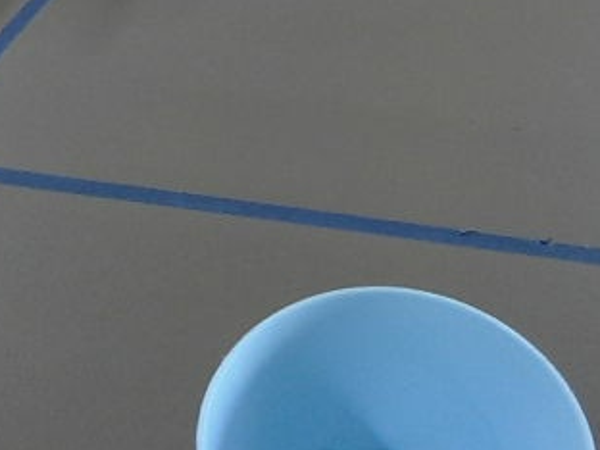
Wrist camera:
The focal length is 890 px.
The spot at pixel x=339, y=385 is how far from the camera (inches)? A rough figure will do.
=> 8 in.
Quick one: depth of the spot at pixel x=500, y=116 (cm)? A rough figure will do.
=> 42 cm.
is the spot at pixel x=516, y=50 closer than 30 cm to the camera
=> No.
